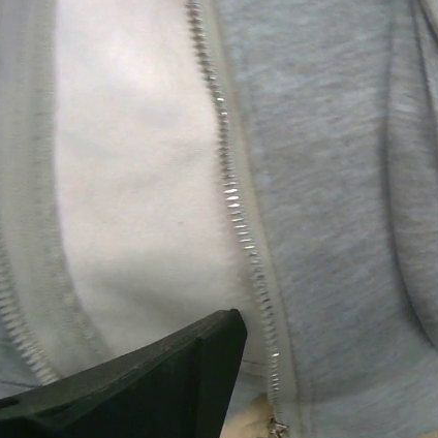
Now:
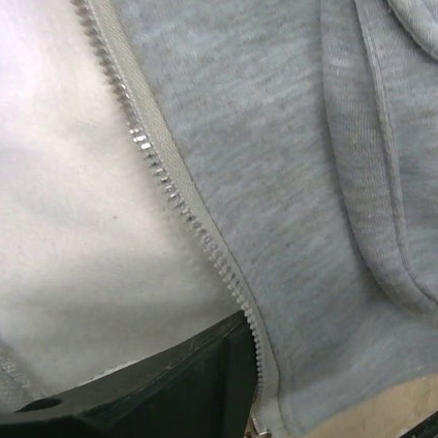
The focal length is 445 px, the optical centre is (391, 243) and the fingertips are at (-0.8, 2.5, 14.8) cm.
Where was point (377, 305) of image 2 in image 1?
[415, 344]
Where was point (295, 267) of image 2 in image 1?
[338, 294]
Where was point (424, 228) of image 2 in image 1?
out of view
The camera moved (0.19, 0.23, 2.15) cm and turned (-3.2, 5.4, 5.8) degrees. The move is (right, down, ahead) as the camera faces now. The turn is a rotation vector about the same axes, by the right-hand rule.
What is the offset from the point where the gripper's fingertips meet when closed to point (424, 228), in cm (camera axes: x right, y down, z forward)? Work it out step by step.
Match in image 1: out of view, so can't triangulate
Estimated depth ≈ 14.4 cm
Right of the camera = (x - centre x) × depth / focal length = (424 - 391) × 14.4 / 445 = 1.1 cm
Down from the camera = (y - centre y) × depth / focal length = (228 - 243) × 14.4 / 445 = -0.5 cm
From the fingertips = (right, down, depth) - fingertips = (1.1, -0.5, 14.4) - (-0.8, 2.5, 14.8) = (1.9, -3.0, -0.4) cm
Between the fingers? no
